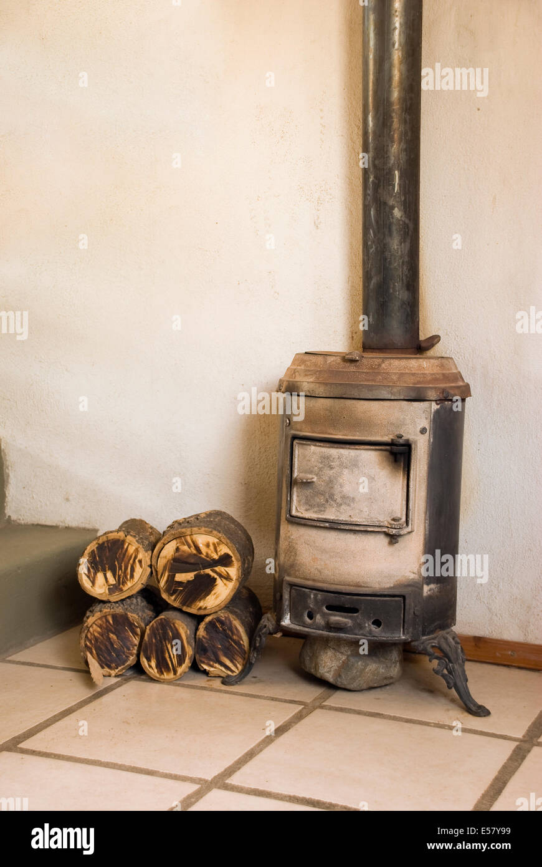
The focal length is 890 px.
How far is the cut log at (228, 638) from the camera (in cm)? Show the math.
Opposite edges: (244, 587), (216, 677)
Physical size ≈ 30.0 cm
Size in pixels = sqrt((244 - 216)^2 + (677 - 587)^2) = 94 px
Distance = focal length * physical size / size in pixels = 890 * 30.0 / 94 = 284.0 cm
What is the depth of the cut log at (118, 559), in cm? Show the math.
Opposite edges: (77, 564), (151, 564)
Physical size ≈ 23.6 cm
Size in pixels = 151 - 77 = 74 px
Distance = focal length * physical size / size in pixels = 890 * 23.6 / 74 = 283.8 cm
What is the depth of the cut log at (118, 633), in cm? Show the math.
Opposite edges: (100, 602), (100, 684)
Physical size ≈ 26.5 cm
Size in pixels = 684 - 602 = 82 px
Distance = focal length * physical size / size in pixels = 890 * 26.5 / 82 = 287.6 cm
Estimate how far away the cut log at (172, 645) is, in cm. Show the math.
Opposite edges: (168, 608), (168, 682)
Physical size ≈ 23.6 cm
Size in pixels = 682 - 608 = 74 px
Distance = focal length * physical size / size in pixels = 890 * 23.6 / 74 = 283.8 cm
